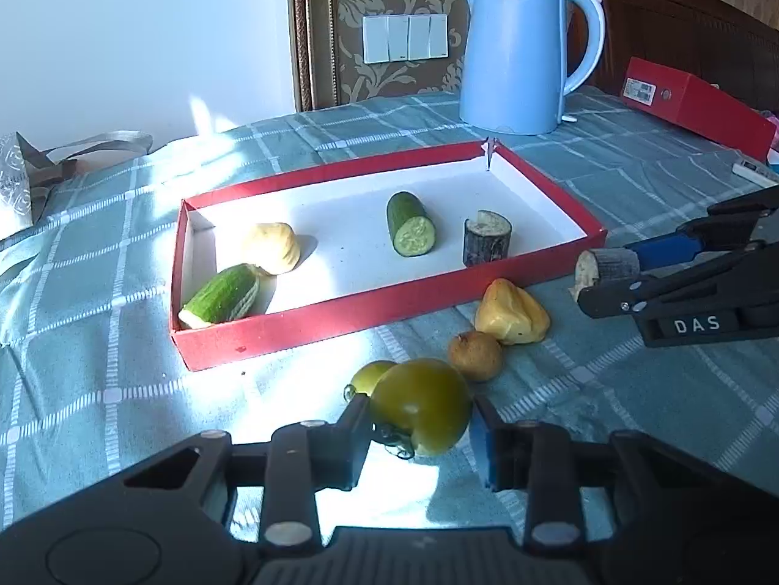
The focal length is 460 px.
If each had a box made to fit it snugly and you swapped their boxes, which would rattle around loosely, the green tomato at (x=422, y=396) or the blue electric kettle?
the green tomato
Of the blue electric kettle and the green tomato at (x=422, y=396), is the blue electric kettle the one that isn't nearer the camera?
yes
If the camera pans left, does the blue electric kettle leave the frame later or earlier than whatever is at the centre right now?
earlier
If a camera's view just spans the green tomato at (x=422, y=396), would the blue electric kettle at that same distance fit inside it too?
no
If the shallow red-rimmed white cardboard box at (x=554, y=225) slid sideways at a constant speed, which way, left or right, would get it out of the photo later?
left
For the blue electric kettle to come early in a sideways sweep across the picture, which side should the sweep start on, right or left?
right
